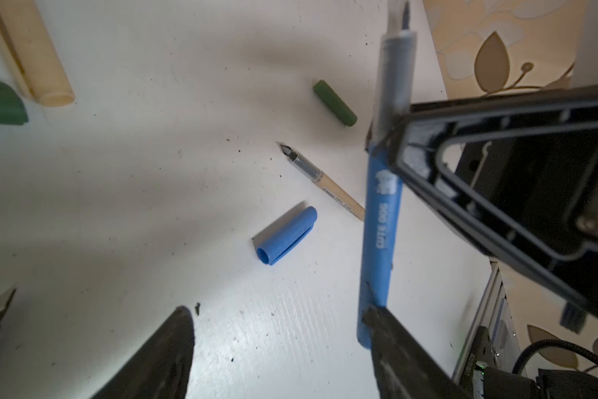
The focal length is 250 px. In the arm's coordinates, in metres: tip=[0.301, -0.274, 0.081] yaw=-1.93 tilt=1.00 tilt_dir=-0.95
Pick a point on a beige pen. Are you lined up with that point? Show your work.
Beige pen: pixel (329, 185)
Going straight down, the gripper lands at: (204, 303)
Error right in the image ≈ 0.101 m
Error up in the image ≈ 0.081 m
Image right, in the arm's axes = (cos(yaw), sin(yaw)) = (cos(-1.93), sin(-1.93)) = (-0.352, -0.936)
Image up, in the arm's axes = (-sin(yaw), cos(yaw)) = (0.936, -0.352)
Move = error right × image right + error up × image up = 0.101 × (-0.352, -0.936) + 0.081 × (0.936, -0.352) = (0.040, -0.123) m
Target = tip + move = (0.301, -0.274) + (0.040, -0.123) = (0.341, -0.397) m
Distance to move = √(0.040² + (-0.123)²) = 0.129 m
Lined up (within 0.02 m)? 0.129 ≥ 0.02, so no
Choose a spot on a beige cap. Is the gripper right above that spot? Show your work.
Beige cap: pixel (25, 31)
Going straight down, the gripper lands at: (204, 303)
Error right in the image ≈ -0.095 m
Error up in the image ≈ 0.108 m
Image right, in the arm's axes = (cos(yaw), sin(yaw)) = (cos(-1.93), sin(-1.93)) = (-0.352, -0.936)
Image up, in the arm's axes = (-sin(yaw), cos(yaw)) = (0.936, -0.352)
Move = error right × image right + error up × image up = -0.095 × (-0.352, -0.936) + 0.108 × (0.936, -0.352) = (0.135, 0.051) m
Target = tip + move = (0.301, -0.274) + (0.135, 0.051) = (0.436, -0.223) m
Distance to move = √(0.135² + 0.051²) = 0.144 m
Lined up (within 0.02 m)? 0.144 ≥ 0.02, so no
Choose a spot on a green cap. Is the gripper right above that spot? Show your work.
Green cap: pixel (335, 104)
Going straight down, the gripper lands at: (204, 303)
Error right in the image ≈ 0.111 m
Error up in the image ≈ 0.158 m
Image right, in the arm's axes = (cos(yaw), sin(yaw)) = (cos(-1.93), sin(-1.93)) = (-0.352, -0.936)
Image up, in the arm's axes = (-sin(yaw), cos(yaw)) = (0.936, -0.352)
Move = error right × image right + error up × image up = 0.111 × (-0.352, -0.936) + 0.158 × (0.936, -0.352) = (0.109, -0.160) m
Target = tip + move = (0.301, -0.274) + (0.109, -0.160) = (0.410, -0.434) m
Distance to move = √(0.109² + (-0.160)²) = 0.194 m
Lined up (within 0.02 m)? 0.194 ≥ 0.02, so no
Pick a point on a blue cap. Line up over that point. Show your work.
Blue cap: pixel (286, 236)
Going straight down, the gripper lands at: (204, 303)
Error right in the image ≈ 0.052 m
Error up in the image ≈ 0.038 m
Image right, in the arm's axes = (cos(yaw), sin(yaw)) = (cos(-1.93), sin(-1.93)) = (-0.352, -0.936)
Image up, in the arm's axes = (-sin(yaw), cos(yaw)) = (0.936, -0.352)
Move = error right × image right + error up × image up = 0.052 × (-0.352, -0.936) + 0.038 × (0.936, -0.352) = (0.017, -0.062) m
Target = tip + move = (0.301, -0.274) + (0.017, -0.062) = (0.318, -0.336) m
Distance to move = √(0.017² + (-0.062)²) = 0.064 m
Lined up before the move (within 0.02 m)? 0.064 ≥ 0.02, so no
